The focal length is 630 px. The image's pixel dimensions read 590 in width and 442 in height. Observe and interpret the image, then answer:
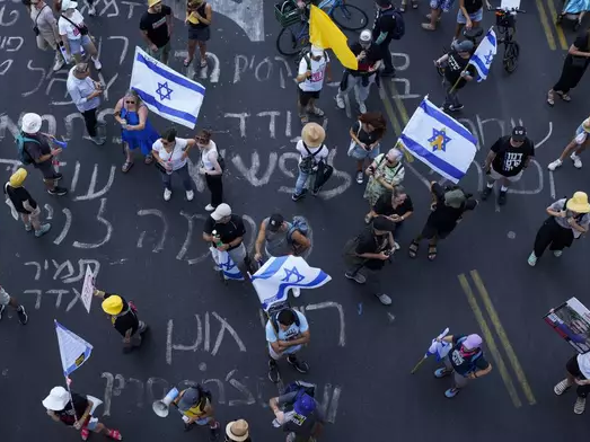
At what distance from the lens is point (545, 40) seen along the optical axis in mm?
13892

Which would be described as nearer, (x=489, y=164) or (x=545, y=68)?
(x=489, y=164)

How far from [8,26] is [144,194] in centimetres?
576

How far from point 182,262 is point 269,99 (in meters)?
4.04

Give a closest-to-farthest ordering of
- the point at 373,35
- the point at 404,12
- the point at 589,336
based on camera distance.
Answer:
the point at 589,336 → the point at 373,35 → the point at 404,12

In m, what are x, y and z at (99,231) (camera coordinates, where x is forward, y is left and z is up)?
(10.95, 3.44, -0.19)

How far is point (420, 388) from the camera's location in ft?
31.5

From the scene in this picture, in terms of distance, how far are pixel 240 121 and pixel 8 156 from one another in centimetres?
450

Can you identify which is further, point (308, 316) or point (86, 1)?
point (86, 1)

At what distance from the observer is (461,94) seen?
13.0 m

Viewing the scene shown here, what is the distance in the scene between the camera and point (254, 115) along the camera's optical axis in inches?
493

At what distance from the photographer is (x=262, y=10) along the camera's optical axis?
14270 millimetres

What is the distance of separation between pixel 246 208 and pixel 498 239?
4.45 metres

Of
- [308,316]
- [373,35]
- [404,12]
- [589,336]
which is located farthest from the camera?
[404,12]

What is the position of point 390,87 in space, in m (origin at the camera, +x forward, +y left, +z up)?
(13.12, -1.98, 2.76)

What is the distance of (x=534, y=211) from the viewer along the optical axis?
11.5 metres

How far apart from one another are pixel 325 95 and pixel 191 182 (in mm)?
3575

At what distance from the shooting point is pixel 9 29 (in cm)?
1370

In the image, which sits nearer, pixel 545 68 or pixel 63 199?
pixel 63 199

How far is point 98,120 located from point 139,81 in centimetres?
250

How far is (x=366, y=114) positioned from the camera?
10.3 meters

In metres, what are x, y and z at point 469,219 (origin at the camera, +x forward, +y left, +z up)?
(11.37, -3.11, 0.03)

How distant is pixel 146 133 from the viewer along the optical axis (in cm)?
1089
